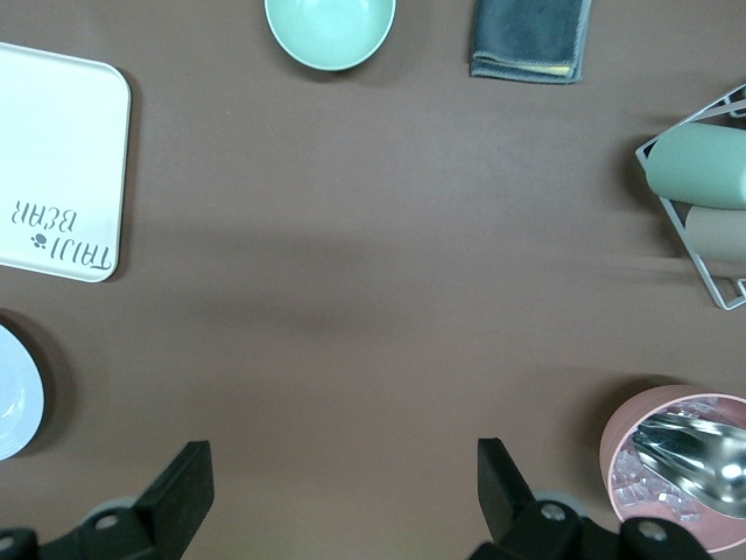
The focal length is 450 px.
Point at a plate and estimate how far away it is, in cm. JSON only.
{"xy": [63, 104], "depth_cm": 54.0}
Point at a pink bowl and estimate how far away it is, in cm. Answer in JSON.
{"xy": [718, 531], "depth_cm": 53.2}
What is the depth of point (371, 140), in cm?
53.3
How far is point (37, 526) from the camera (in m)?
0.661
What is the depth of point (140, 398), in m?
0.613
